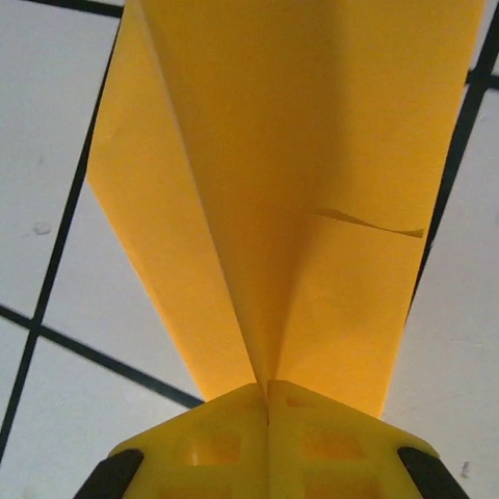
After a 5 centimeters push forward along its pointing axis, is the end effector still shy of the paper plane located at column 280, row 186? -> no
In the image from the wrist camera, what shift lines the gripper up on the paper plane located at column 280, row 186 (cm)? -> 0.4 centimeters right; 4.1 centimeters up
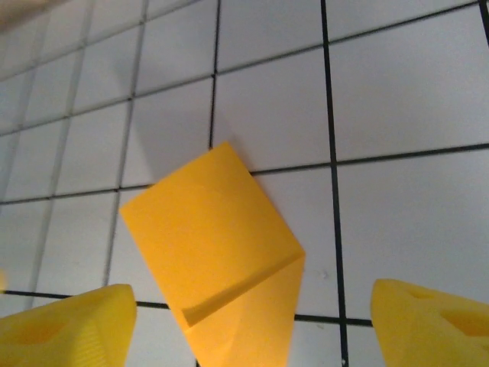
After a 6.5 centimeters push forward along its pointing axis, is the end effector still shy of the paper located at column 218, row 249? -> yes
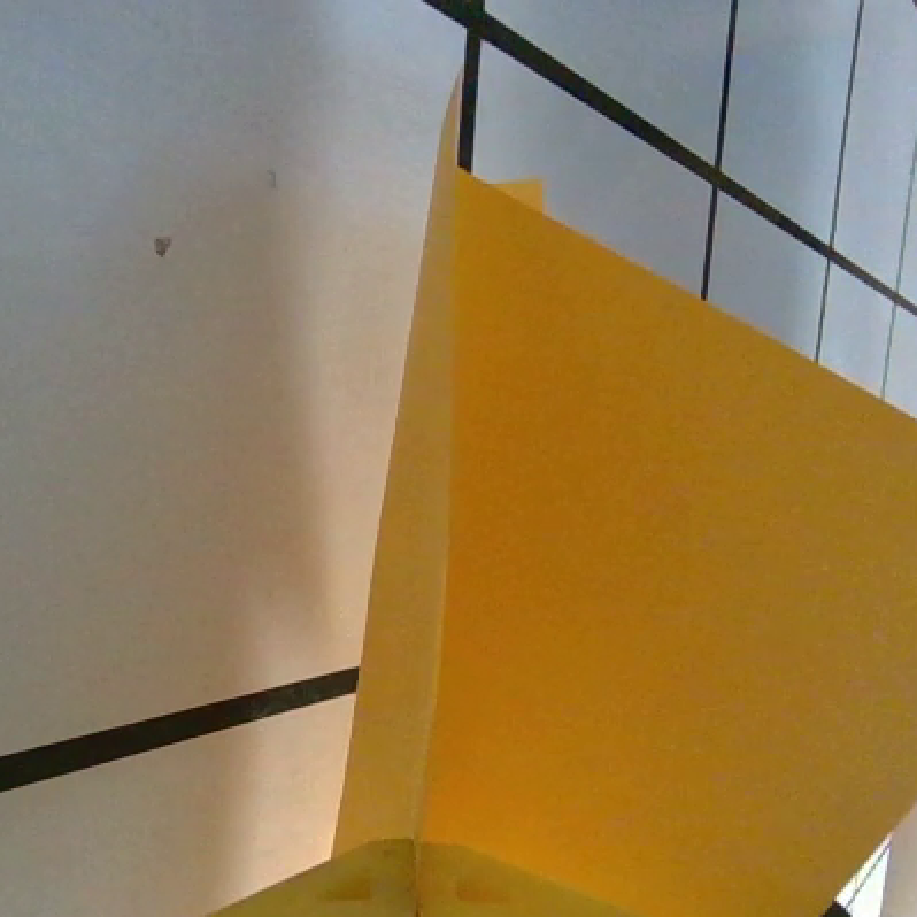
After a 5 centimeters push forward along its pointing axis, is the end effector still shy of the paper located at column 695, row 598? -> no
